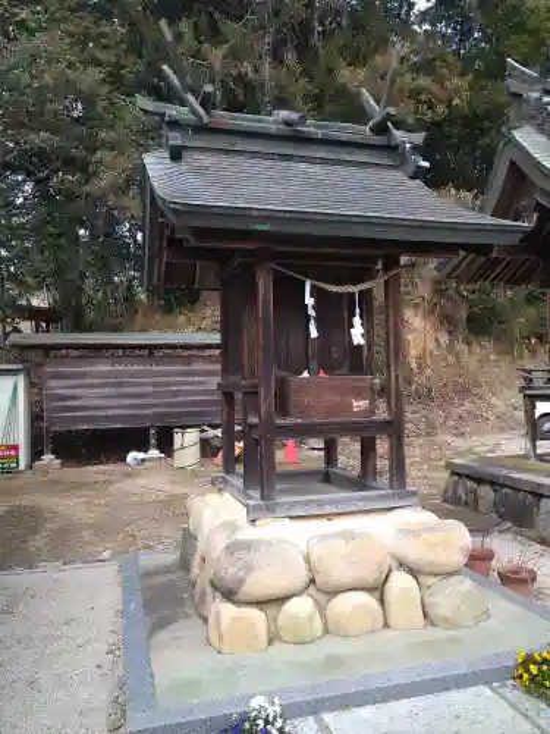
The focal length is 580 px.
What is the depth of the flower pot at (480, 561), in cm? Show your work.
Endpoints: (488, 547), (480, 575)
Physical span ≈ 28.0 cm
Span in the image = √((488 - 480)² + (575 - 547)²) = 29 px
Depth = focal length · physical span / span in the image = 580 · 28.0 / 29 = 560.0 cm
